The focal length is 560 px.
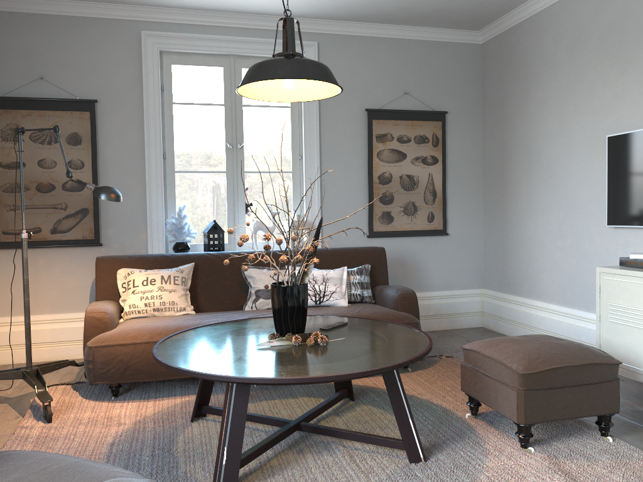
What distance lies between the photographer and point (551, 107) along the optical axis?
169 inches

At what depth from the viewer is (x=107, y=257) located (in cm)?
387

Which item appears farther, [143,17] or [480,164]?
[480,164]

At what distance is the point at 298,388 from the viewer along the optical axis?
11.2ft

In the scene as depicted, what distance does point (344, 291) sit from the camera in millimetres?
3955

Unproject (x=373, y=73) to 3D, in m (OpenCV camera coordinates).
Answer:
(0.46, -1.45, 4.93)

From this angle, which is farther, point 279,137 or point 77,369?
point 279,137

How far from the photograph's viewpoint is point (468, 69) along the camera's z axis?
517 centimetres

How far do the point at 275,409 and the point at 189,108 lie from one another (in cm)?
264

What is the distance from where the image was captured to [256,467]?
7.76 feet

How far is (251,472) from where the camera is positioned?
91.3 inches

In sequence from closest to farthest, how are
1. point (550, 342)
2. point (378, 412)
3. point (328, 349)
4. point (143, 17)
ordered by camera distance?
point (328, 349) → point (550, 342) → point (378, 412) → point (143, 17)

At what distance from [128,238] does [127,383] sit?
128cm

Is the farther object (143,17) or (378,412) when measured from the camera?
(143,17)

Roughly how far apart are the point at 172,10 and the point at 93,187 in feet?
6.72

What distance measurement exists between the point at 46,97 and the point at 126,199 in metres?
0.96

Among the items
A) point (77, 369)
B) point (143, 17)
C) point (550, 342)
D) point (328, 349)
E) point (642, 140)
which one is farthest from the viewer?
point (143, 17)

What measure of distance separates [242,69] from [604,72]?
2.75 metres

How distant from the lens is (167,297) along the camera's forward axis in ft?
12.1

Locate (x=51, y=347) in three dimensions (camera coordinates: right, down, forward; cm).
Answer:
(-208, 85, 429)

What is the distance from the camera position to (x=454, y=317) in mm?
5178

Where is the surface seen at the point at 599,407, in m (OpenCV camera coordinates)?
(1.25, 0.76, 2.51)

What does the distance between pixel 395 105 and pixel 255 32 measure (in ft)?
4.50
